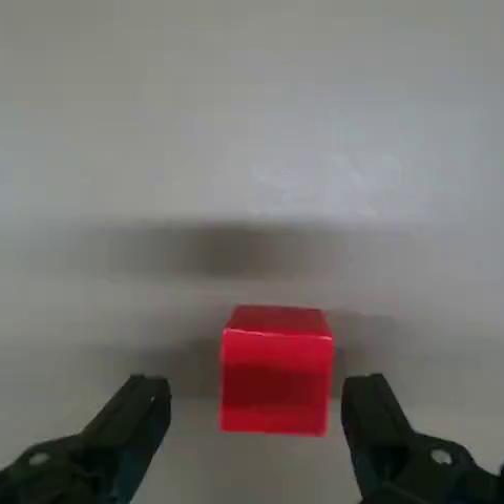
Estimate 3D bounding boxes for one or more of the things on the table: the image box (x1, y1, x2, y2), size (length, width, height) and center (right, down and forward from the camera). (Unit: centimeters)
- red cube: [220, 306, 334, 436], [4.8, 4.7, 5.1], [1.2, 5.3, 19.9] cm

